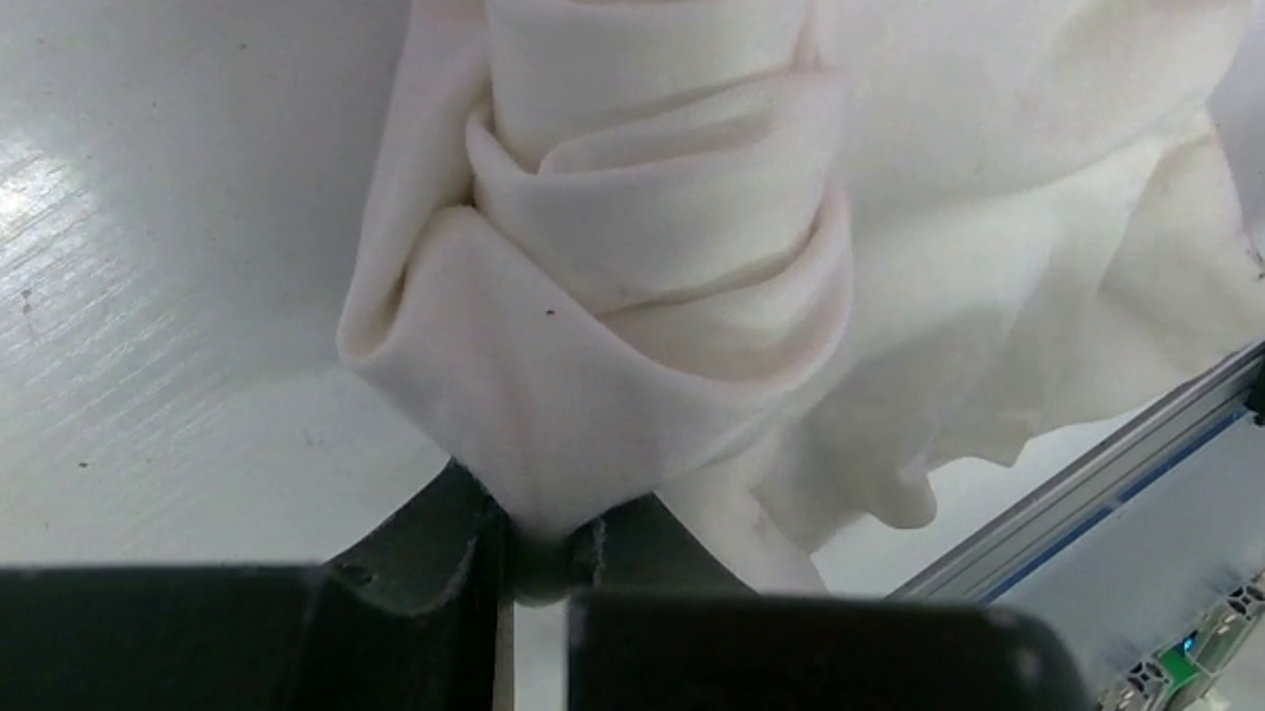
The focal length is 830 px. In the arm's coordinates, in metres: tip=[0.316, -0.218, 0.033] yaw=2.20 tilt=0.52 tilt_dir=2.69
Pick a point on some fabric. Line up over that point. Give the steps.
Fabric: pixel (718, 32)
Going straight down, the gripper lands at: (515, 355)
Error right in the picture ≈ 0.017 m
Error up in the picture ≈ 0.072 m
Picture right, in the arm's axes = (cos(yaw), sin(yaw)) = (cos(2.20), sin(2.20)) = (-0.589, 0.808)
Picture up, in the arm's axes = (-sin(yaw), cos(yaw)) = (-0.808, -0.589)
Move = error right * picture right + error up * picture up = 0.017 * (-0.589, 0.808) + 0.072 * (-0.808, -0.589) = (-0.068, -0.029) m
Target = tip + move = (0.316, -0.218) + (-0.068, -0.029) = (0.248, -0.247) m
Distance to move = sqrt((-0.068)^2 + (-0.029)^2) = 0.074 m
Lined up already (within 0.02 m)? 0.074 >= 0.02, so no
